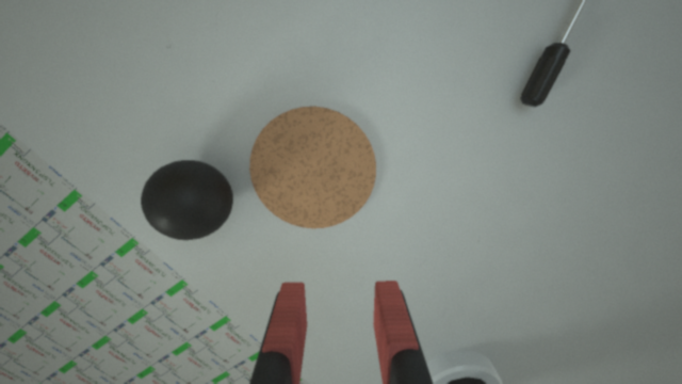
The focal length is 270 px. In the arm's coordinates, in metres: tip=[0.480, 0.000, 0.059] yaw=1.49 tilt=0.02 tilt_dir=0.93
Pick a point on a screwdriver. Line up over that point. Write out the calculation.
Screwdriver: at (549, 65)
Going straight down, the gripper lands at: (336, 195)
Gap right in the image: about 0.145 m
Gap up in the image: about 0.094 m
Image right, in the arm's axes = (cos(yaw), sin(yaw)) = (cos(1.49), sin(1.49)) = (0.081, 0.997)
Image up, in the arm's axes = (-sin(yaw), cos(yaw)) = (-0.997, 0.081)
Move = gap right * image right + gap up * image up = 0.145 * (0.081, 0.997) + 0.094 * (-0.997, 0.081) = (-0.082, 0.152) m
Target = tip + move = (0.480, 0.000) + (-0.082, 0.152) = (0.398, 0.152) m
Length of the move = sqrt((-0.082)^2 + 0.152^2) = 0.173 m
Lined up to begin with (within 0.02 m)? 0.173 >= 0.02, so no
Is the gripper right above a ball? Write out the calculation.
Ball: at (187, 200)
Going straight down, the gripper lands at: (336, 195)
Gap right in the image: about -0.092 m
Gap up in the image: about 0.018 m
Image right, in the arm's axes = (cos(yaw), sin(yaw)) = (cos(1.49), sin(1.49)) = (0.081, 0.997)
Image up, in the arm's axes = (-sin(yaw), cos(yaw)) = (-0.997, 0.081)
Move = gap right * image right + gap up * image up = -0.092 * (0.081, 0.997) + 0.018 * (-0.997, 0.081) = (-0.025, -0.090) m
Target = tip + move = (0.480, 0.000) + (-0.025, -0.090) = (0.455, -0.090) m
Length of the move = sqrt((-0.025)^2 + (-0.090)^2) = 0.093 m
Lined up (within 0.02 m)? 0.093 >= 0.02, so no
